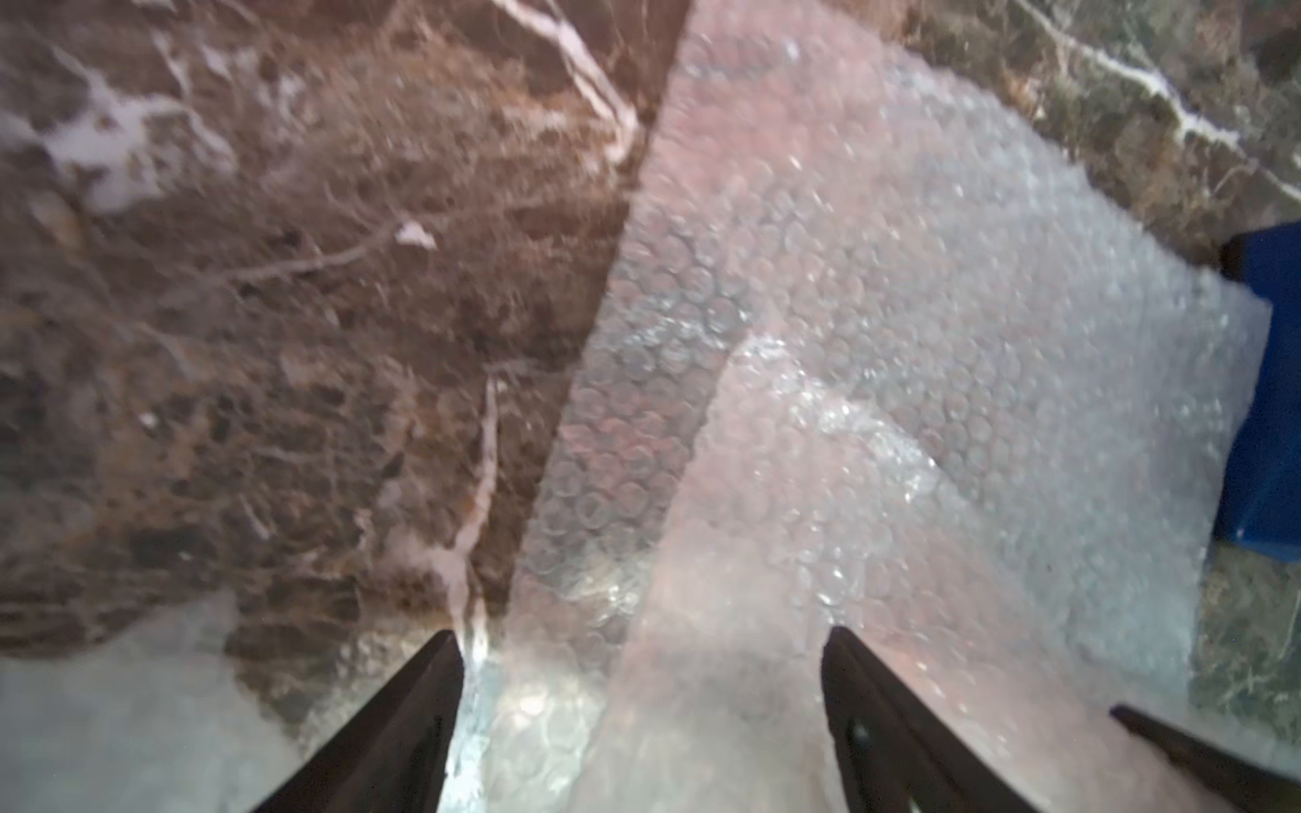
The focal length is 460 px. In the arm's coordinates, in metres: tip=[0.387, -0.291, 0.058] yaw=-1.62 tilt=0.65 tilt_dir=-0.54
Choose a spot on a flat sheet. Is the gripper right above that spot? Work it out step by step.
Flat sheet: at (949, 280)
Where the gripper would land: (596, 597)
Error right in the image ≈ 0.140 m
Error up in the image ≈ 0.100 m
Image right, in the arm's axes = (cos(yaw), sin(yaw)) = (cos(-1.62), sin(-1.62)) = (-0.049, -0.999)
Image up, in the arm's axes = (-sin(yaw), cos(yaw)) = (0.999, -0.049)
Move = error right × image right + error up × image up = 0.140 × (-0.049, -0.999) + 0.100 × (0.999, -0.049) = (0.093, -0.145) m
New position = tip + move = (0.387, -0.291) + (0.093, -0.145) = (0.480, -0.436) m
Length of the move = √(0.093² + (-0.145)²) = 0.172 m
Lined up (within 0.02 m)? 0.172 ≥ 0.02, so no
